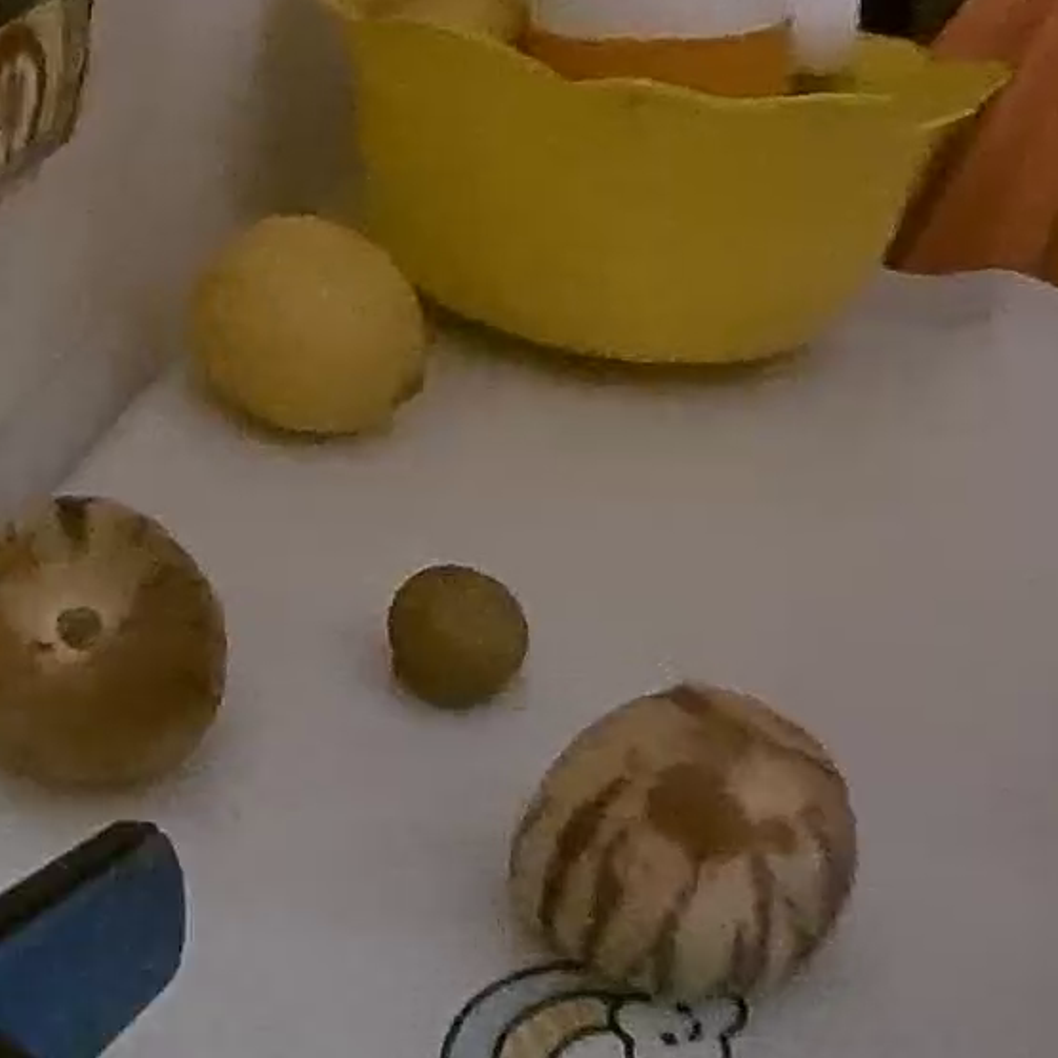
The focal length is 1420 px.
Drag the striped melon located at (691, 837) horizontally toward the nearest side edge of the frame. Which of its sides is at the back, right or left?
Left
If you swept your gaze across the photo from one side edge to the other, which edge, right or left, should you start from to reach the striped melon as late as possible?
Left
